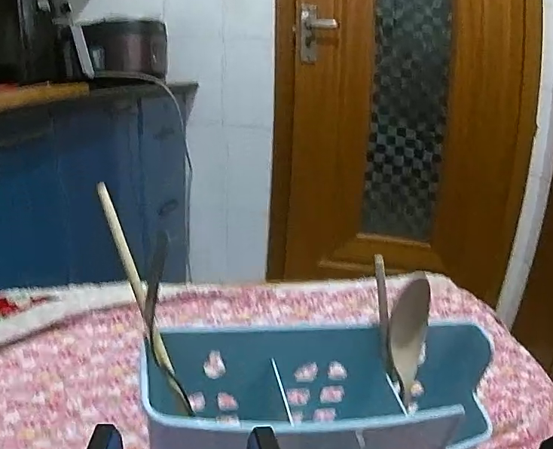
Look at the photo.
> Where along the depth axis is the surface at (334, 205), counting from the camera? Reply in plain English.
The depth is 152.1 centimetres.
> Please estimate how far the floral cloth located at (41, 393) lies from the surface at (334, 205). Reply in plain English.
I get 128.4 centimetres.
> The surface at (296, 176) to the surface at (189, 306), how far? Reply in plain English.
I'd say 109.4 centimetres.
> Please compare the surface at (252, 16) and the floral cloth located at (41, 393) and say which is nearer to the camera. Reply in plain English.
It looks like the floral cloth located at (41, 393) is nearer.
> Where along the depth axis is the surface at (497, 326), counting from the camera? Reply in plain English.
Roughly 48.2 centimetres.
> What's the camera's distance to the surface at (296, 176)? Reply in plain English.
It's 150.1 centimetres away.
